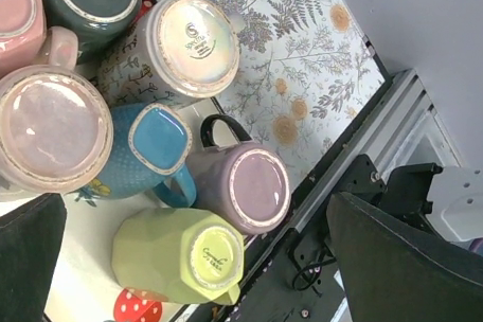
[request] Would you be wrong to say the tray at pixel 89,304 is in neither the centre nor the right of the picture?
A. yes
B. no
[reply] B
[request] If this shot were printed on clear film and looked at from the back, would the purple mug at pixel 238,172 appear on the left or right of the blue mug at pixel 151,133?
A. left
B. right
[reply] A
[request] If I want to set a napkin beside the blue mug at pixel 151,133 on the side away from the purple mug at pixel 238,172, which side of the blue mug at pixel 151,133 is that in the image, left or right?
A. left
B. right
[reply] A
